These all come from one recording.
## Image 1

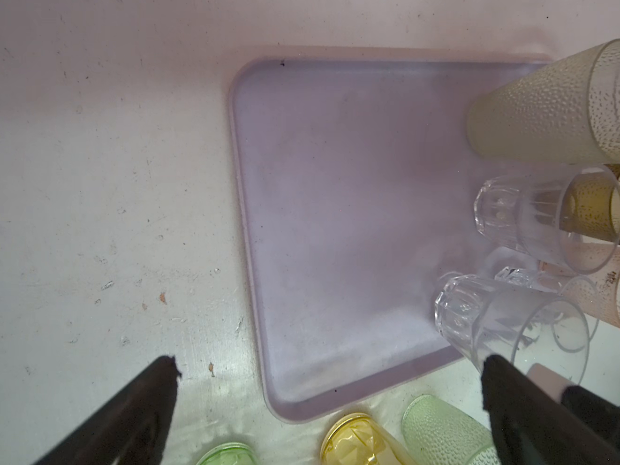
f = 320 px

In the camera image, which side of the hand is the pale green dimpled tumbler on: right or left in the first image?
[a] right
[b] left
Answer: [a] right
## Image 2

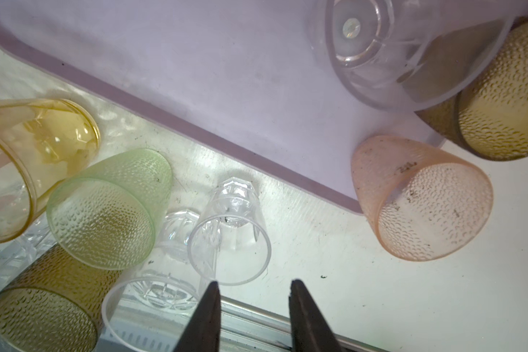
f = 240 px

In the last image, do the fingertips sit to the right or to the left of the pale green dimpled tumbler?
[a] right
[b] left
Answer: [a] right
